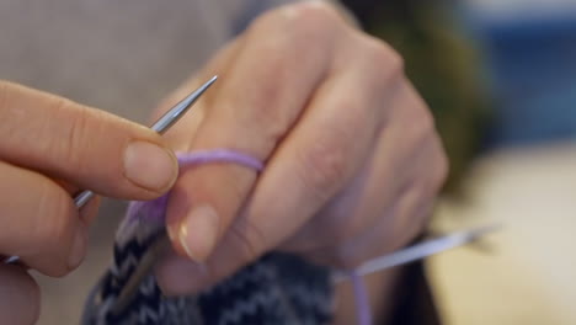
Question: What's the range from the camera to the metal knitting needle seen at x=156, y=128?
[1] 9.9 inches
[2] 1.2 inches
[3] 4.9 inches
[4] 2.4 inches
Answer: [1]

